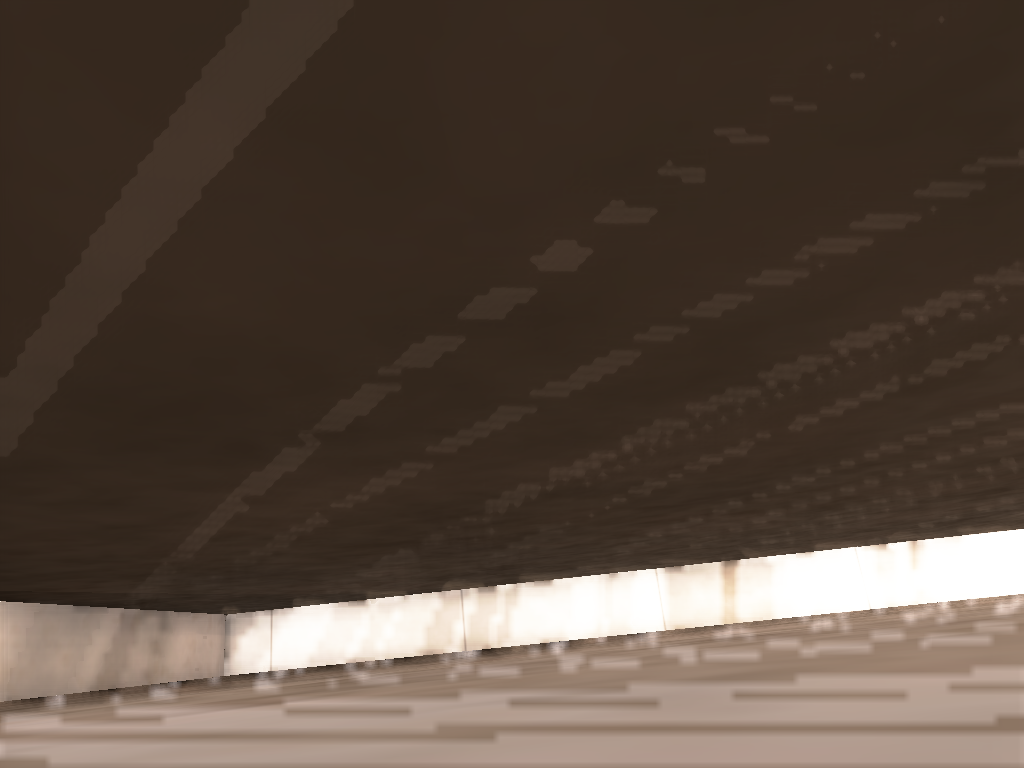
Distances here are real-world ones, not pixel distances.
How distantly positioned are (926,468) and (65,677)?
1123 millimetres

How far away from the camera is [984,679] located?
7.2 cm

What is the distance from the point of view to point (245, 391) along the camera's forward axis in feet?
1.016

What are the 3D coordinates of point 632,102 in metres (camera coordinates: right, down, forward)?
(0.027, -0.064, 0.163)

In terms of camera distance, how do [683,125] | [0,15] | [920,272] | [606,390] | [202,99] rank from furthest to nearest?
[606,390]
[920,272]
[683,125]
[202,99]
[0,15]

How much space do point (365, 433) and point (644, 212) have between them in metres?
0.226

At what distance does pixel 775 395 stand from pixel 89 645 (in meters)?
1.101

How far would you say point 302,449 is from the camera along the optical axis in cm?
40.2

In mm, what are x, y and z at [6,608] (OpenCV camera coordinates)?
(-649, 288, 926)

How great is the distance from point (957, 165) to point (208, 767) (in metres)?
0.224

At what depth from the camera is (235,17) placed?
0.432 ft

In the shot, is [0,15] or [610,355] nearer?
[0,15]

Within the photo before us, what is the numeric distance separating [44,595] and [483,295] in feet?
3.041

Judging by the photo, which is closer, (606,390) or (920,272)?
(920,272)

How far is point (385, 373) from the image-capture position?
30.6 cm

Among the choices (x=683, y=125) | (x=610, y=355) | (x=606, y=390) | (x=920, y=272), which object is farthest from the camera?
(x=606, y=390)

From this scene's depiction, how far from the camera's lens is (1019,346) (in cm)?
35.4

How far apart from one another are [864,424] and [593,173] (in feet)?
1.203

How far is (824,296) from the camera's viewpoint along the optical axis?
10.82 inches

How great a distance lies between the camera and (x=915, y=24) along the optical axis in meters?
0.150

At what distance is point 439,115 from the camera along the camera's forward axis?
161mm

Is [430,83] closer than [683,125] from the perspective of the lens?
Yes

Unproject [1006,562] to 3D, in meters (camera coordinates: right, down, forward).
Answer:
(0.971, 0.351, 1.416)
